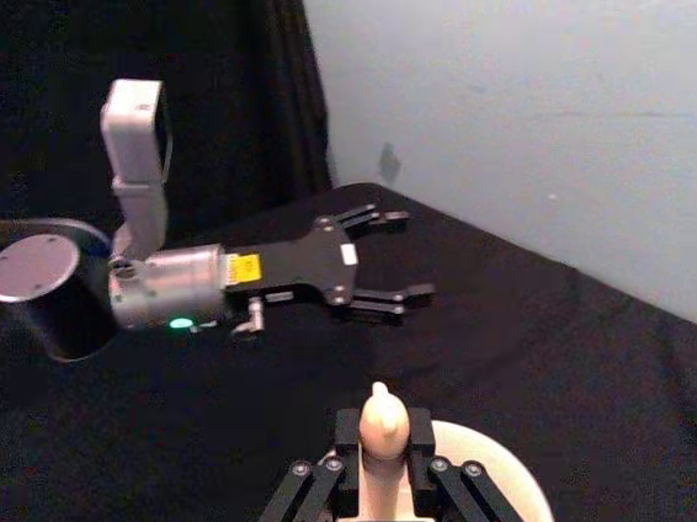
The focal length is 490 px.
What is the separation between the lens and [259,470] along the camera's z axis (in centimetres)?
36.4

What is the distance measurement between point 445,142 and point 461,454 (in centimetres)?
48.0

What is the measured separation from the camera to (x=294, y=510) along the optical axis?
120 millimetres

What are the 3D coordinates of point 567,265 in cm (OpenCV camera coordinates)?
(24.7, 0.5, 54.1)

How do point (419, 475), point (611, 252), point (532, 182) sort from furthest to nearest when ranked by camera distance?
point (532, 182) → point (611, 252) → point (419, 475)

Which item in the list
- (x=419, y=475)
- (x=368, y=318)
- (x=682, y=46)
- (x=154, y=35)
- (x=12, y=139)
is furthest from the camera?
(x=154, y=35)

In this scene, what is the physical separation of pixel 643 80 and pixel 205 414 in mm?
474

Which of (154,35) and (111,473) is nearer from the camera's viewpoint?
(111,473)

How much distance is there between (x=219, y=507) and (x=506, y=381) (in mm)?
246

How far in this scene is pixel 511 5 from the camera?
492mm

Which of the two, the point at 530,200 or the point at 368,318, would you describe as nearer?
the point at 368,318

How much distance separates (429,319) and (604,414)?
18.8 cm

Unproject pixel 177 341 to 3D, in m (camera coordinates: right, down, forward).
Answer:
(-0.185, 0.088, 0.529)

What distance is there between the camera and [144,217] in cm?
28.4

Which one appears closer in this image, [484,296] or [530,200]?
[484,296]

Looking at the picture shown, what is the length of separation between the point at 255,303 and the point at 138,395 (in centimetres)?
20.0

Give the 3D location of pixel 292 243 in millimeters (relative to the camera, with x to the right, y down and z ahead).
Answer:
(-42, -13, 371)

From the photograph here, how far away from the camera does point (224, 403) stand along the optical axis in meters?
0.43

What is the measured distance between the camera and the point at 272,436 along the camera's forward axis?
39.3cm

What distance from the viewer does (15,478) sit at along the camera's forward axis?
38.8 centimetres

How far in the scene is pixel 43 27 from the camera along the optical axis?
72.6 centimetres

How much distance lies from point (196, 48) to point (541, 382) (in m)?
0.77

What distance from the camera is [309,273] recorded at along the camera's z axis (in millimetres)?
351
